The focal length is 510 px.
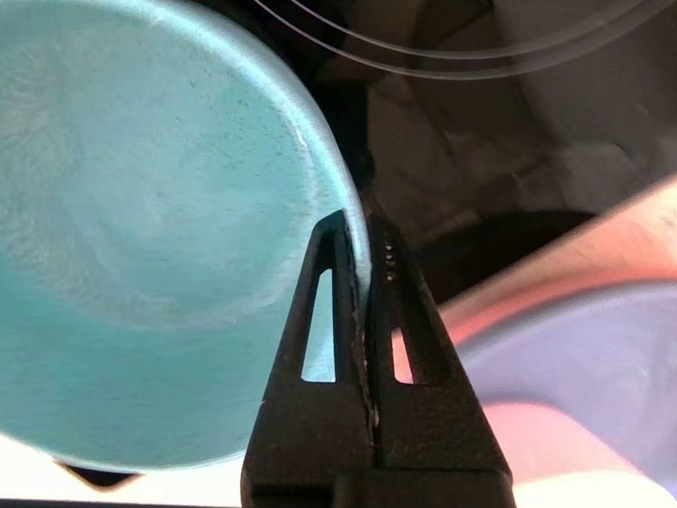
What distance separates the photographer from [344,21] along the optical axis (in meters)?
0.15

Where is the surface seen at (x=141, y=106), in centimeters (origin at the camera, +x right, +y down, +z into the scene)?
(-6.0, -4.5, 14.9)

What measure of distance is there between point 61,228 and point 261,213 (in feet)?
0.23

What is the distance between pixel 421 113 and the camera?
0.16 meters

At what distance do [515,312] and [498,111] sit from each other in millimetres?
79

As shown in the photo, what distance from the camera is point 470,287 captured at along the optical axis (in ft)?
0.65

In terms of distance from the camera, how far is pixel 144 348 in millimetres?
178

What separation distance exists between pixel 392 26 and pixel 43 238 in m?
0.13

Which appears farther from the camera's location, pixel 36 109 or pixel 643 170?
pixel 643 170

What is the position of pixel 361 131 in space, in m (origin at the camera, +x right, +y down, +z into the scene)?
(0.007, -0.039, 0.162)

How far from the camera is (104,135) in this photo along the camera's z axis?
154 millimetres

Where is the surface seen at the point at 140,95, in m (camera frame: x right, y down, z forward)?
(-0.059, -0.047, 0.146)

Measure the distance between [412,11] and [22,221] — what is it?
140 millimetres

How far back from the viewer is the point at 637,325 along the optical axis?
0.719ft

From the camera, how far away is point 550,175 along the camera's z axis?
186 mm

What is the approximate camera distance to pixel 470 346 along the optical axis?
19.9cm

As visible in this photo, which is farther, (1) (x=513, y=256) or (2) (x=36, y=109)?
(1) (x=513, y=256)

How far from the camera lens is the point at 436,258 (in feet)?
0.63

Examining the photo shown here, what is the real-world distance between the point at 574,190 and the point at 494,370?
0.254ft

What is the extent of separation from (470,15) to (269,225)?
0.09 m
